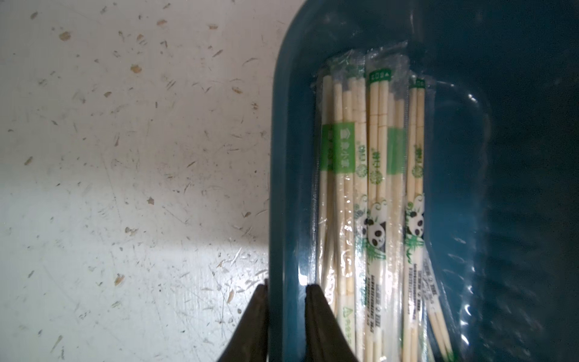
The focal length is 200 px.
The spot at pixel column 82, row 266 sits 136 mm from the camera.
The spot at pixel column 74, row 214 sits 134 mm from the camera.
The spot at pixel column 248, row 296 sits 145 mm from the camera.
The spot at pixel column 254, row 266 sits 144 mm from the camera.
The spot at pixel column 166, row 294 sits 141 mm from the camera.
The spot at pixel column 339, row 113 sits 121 mm from the camera.
